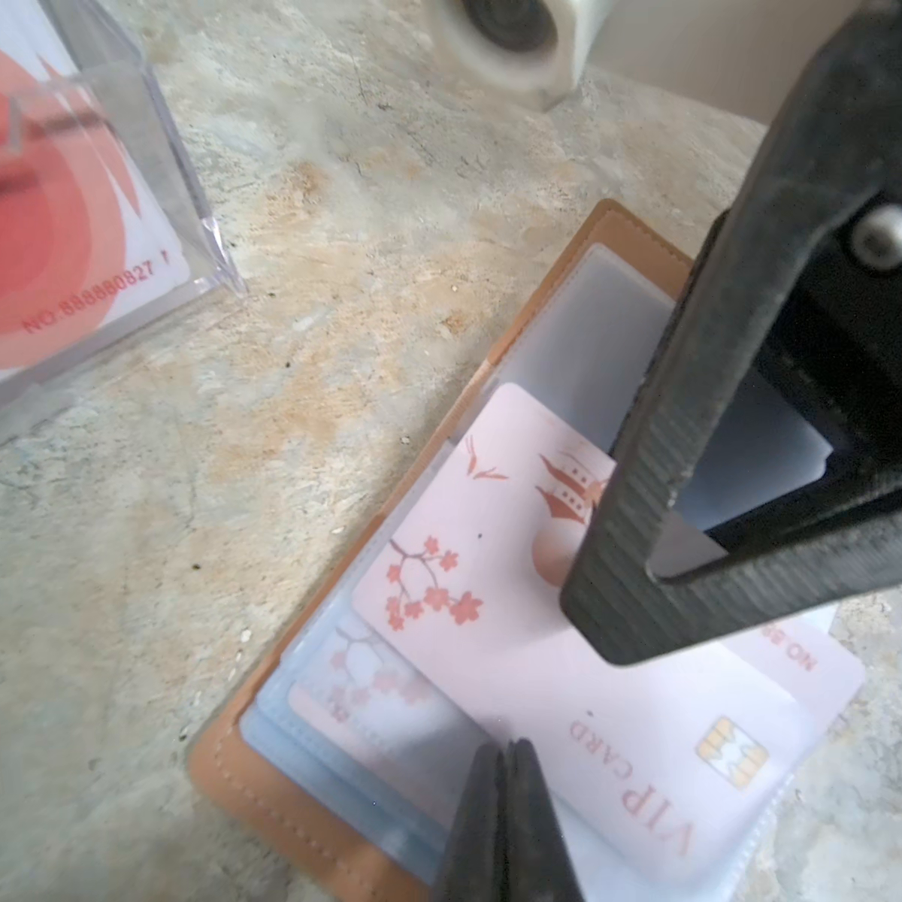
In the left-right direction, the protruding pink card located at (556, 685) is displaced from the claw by 0.010 m right.
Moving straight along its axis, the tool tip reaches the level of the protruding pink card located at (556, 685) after 0.009 m.
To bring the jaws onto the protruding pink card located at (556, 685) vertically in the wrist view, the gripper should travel 0.008 m up.
